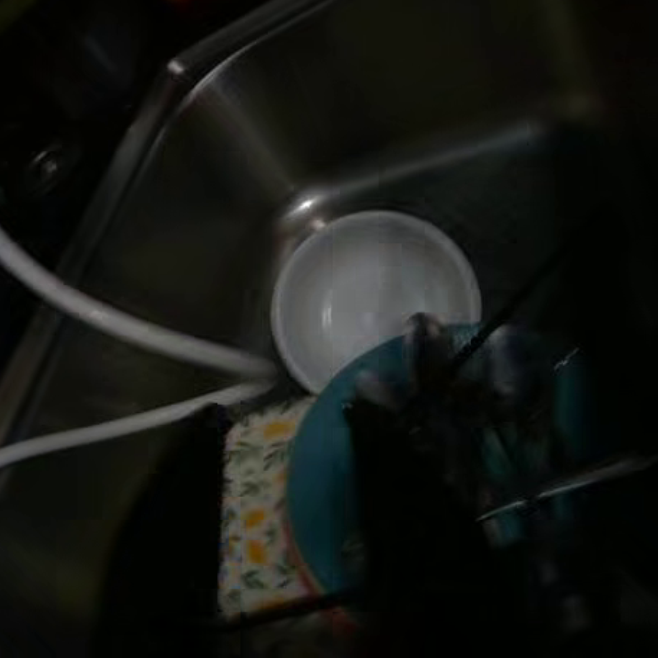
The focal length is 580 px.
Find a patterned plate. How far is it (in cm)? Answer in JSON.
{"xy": [261, 500], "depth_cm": 40.3}
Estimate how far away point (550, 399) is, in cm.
30.9
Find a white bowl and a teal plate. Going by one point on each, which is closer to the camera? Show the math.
White bowl: at (375, 293), depth ≈ 44.5 cm
Teal plate: at (323, 464), depth ≈ 38.8 cm
Compare the depths: 38.8 < 44.5
Closer: teal plate
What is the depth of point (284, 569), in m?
0.37
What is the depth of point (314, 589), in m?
0.34
